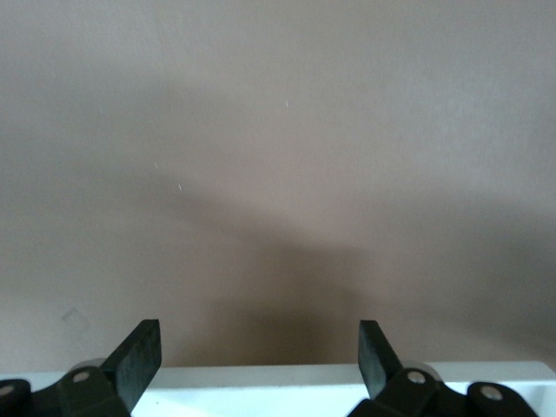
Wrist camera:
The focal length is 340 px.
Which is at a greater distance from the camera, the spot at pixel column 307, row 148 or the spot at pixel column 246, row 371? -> The spot at pixel column 307, row 148.
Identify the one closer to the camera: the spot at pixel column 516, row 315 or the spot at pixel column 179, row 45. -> The spot at pixel column 179, row 45.
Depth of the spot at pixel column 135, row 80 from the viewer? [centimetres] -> 25.3 cm.
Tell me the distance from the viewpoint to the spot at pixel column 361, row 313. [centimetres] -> 30.4 cm.
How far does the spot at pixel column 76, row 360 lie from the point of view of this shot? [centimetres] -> 33.4 cm.
